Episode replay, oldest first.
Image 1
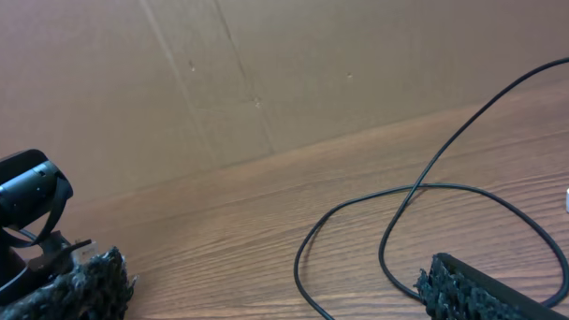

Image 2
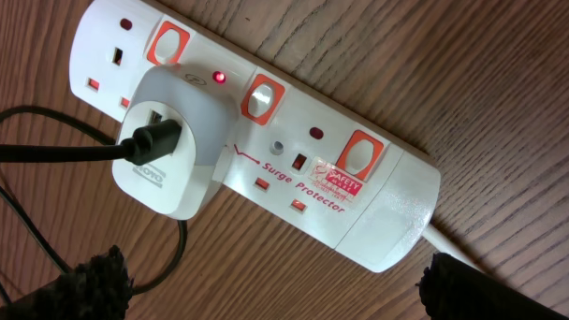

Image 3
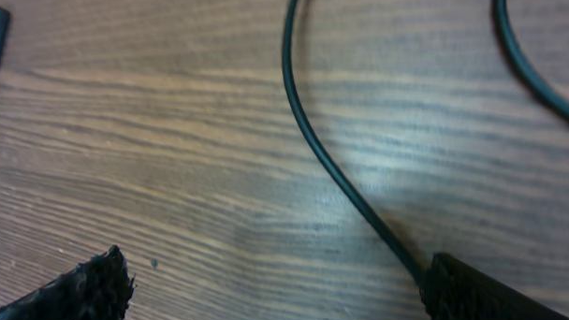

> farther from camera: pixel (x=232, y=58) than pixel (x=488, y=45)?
yes
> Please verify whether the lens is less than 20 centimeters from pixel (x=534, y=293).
yes
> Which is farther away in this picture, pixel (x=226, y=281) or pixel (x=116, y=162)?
pixel (x=116, y=162)
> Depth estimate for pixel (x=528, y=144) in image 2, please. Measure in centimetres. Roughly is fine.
around 15 centimeters
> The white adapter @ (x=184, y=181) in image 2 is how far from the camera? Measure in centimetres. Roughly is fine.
around 13 centimeters
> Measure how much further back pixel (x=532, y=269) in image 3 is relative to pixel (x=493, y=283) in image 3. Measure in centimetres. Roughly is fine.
around 4 centimeters
